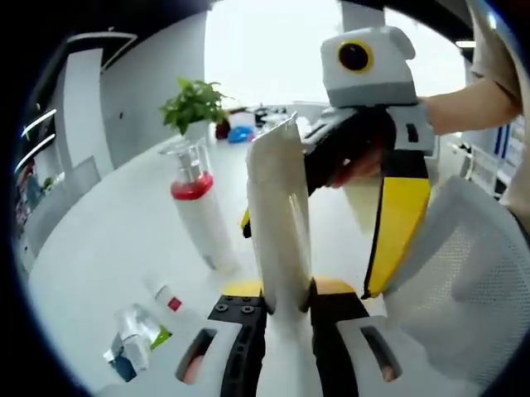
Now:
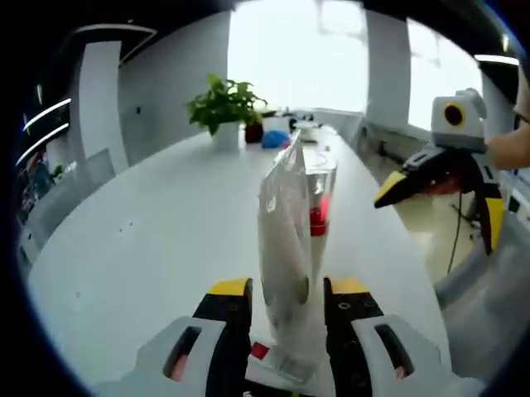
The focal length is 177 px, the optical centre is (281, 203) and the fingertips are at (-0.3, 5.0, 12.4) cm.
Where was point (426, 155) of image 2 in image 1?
[325, 125]
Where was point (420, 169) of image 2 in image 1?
[320, 147]
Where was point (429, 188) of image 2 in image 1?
[342, 171]
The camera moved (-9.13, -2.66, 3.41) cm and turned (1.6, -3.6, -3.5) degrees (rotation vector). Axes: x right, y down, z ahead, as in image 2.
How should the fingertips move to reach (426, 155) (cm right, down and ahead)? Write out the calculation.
Match in image 1: (325, 125)
Lens distortion: too large to triangulate
Depth ≈ 15.3 cm
Right of the camera ≈ 17.3 cm
Down from the camera ≈ -5.8 cm
Offset = (right, down, depth) - fingertips = (17.3, -5.8, 15.3) - (-0.3, 5.0, 12.4) = (17.6, -10.8, 2.9) cm
Between the fingers? no
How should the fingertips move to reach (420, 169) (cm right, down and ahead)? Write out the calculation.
Match in image 1: (320, 147)
Lens distortion: too large to triangulate
Depth ≈ 14.7 cm
Right of the camera ≈ 15.2 cm
Down from the camera ≈ -3.7 cm
Offset = (right, down, depth) - fingertips = (15.2, -3.7, 14.7) - (-0.3, 5.0, 12.4) = (15.5, -8.7, 2.3) cm
Between the fingers? no
